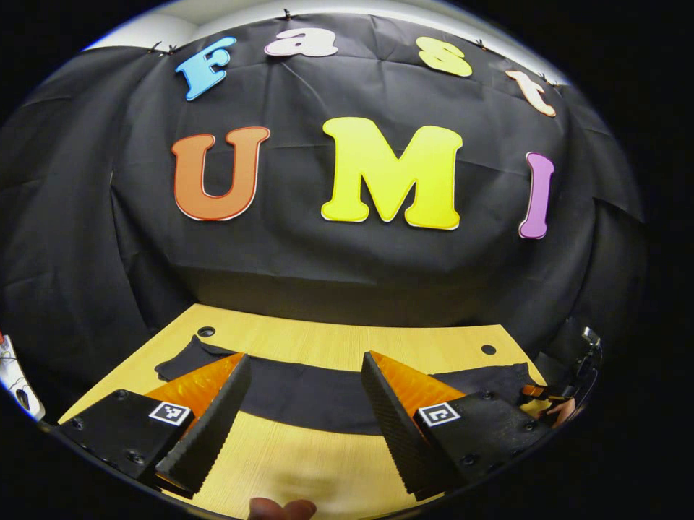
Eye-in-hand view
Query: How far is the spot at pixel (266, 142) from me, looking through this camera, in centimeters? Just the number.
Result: 49.7
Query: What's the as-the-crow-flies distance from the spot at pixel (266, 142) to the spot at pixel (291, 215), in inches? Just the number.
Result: 9.2
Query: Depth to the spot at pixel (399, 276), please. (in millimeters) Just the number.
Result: 583
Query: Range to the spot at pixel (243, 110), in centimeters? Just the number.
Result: 46.7
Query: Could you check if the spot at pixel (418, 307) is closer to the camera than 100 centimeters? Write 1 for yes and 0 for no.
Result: 1
